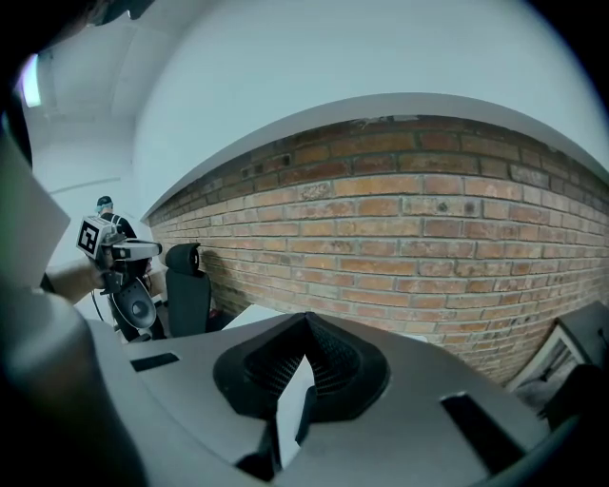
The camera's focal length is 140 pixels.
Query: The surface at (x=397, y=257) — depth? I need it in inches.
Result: about 14.8 in
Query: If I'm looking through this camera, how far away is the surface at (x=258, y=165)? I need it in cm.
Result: about 48.1 cm
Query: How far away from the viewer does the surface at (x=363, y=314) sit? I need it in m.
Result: about 0.472 m
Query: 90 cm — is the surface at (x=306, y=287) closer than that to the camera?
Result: yes
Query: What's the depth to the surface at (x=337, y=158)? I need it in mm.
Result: about 370 mm
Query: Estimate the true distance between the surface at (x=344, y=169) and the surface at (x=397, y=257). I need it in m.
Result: about 0.293 m
